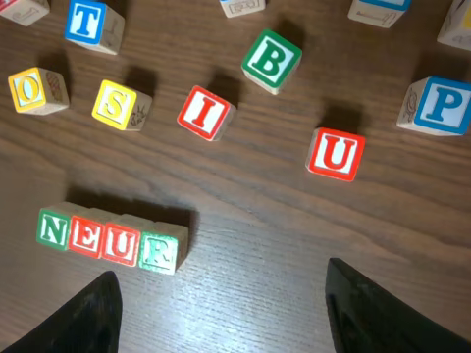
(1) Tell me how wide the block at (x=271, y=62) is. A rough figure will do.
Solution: 0.03 metres.
